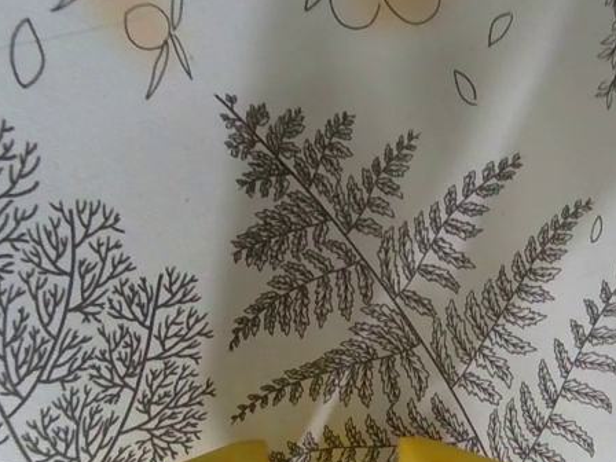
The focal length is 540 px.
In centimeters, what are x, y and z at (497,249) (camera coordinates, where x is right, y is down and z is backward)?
(3.5, 0.3, -9.9)

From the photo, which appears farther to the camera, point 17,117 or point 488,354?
point 488,354

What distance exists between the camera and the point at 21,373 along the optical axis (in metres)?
0.083

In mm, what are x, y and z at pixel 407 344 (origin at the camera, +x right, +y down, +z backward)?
(18, 21, -96)

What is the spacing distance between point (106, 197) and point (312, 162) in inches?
1.30

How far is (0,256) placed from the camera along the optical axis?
3.19 inches

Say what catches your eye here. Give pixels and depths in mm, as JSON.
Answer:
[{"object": "tablecloth", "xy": [337, 205], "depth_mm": 92}]

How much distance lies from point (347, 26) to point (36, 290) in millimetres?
64

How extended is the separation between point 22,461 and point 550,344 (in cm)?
9.6

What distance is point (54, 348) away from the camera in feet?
0.274

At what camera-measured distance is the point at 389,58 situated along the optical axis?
92 mm

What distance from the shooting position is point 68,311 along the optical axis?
0.274 ft

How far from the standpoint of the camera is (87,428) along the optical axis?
0.280 ft

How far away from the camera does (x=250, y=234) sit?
8.9 centimetres

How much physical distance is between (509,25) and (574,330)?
0.196ft

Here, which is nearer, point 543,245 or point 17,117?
point 17,117

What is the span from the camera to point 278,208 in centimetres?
8.9
